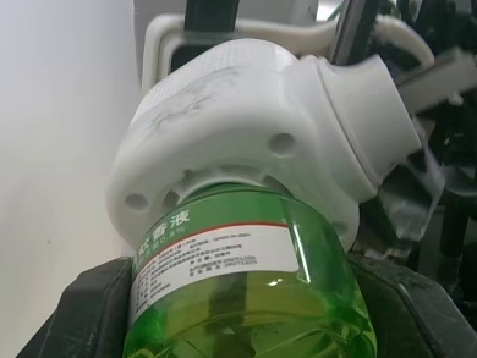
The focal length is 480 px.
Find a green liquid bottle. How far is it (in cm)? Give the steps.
Pixel: (252, 340)
Opposite edges: (130, 310), (366, 310)
Size in pixels = 366 - 130 = 236 px
Real size ~ 3.7 cm
Distance from the camera = focal length * real size / size in pixels = 480 * 3.7 / 236 = 7.5 cm
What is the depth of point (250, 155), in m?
0.093
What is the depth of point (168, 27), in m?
0.164
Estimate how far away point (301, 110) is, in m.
0.092
